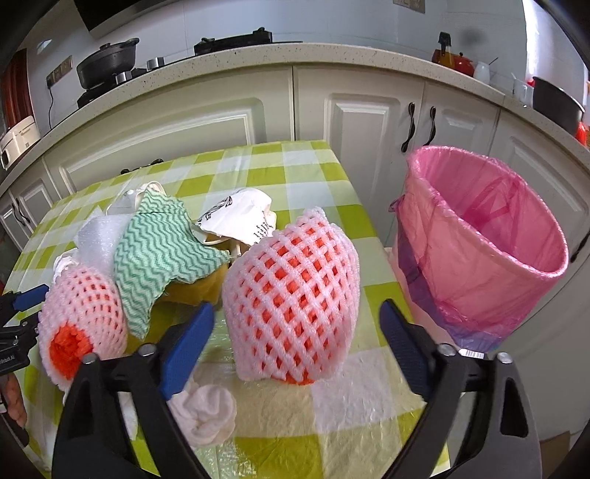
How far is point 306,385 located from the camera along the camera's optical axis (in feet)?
0.45

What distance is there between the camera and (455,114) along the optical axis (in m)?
0.40

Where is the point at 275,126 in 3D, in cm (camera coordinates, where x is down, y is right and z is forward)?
(-24.0, -4.4, 42.2)

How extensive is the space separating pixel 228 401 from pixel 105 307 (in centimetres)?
10.3

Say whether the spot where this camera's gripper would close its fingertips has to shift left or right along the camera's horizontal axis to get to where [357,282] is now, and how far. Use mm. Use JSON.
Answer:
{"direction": "right", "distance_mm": 36}

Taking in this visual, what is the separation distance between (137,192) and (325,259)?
197 mm

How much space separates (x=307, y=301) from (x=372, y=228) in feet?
0.54

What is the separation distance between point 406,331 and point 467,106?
63.2 centimetres

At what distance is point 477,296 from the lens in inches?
5.85

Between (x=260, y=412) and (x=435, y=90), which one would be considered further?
(x=435, y=90)

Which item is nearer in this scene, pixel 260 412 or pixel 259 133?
pixel 260 412

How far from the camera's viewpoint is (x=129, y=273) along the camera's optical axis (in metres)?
0.12

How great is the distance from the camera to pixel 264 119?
41.0 centimetres

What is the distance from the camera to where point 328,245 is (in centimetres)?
12.3

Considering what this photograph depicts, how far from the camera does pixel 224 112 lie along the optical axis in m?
0.39

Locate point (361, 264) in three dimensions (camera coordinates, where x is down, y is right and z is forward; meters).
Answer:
(0.019, 0.062, 0.210)

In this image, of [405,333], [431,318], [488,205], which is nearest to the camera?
[405,333]

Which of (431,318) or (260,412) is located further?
(431,318)

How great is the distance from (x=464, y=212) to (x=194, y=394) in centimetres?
43.6

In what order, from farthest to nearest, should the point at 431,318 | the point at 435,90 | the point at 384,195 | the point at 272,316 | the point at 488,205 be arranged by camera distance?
the point at 384,195 → the point at 435,90 → the point at 488,205 → the point at 431,318 → the point at 272,316

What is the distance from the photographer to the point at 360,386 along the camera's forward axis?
13.4 centimetres

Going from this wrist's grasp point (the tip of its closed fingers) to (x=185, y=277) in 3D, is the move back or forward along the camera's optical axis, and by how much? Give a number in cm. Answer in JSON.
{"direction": "forward", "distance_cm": 2.1}

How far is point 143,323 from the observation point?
0.12 metres

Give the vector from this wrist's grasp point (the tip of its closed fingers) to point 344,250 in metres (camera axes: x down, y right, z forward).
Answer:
(-0.032, 0.027, 0.000)

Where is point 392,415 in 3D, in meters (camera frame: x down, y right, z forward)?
(0.121, 0.067, 0.115)

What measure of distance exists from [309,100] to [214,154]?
217 millimetres

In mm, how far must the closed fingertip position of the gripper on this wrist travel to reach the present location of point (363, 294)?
81
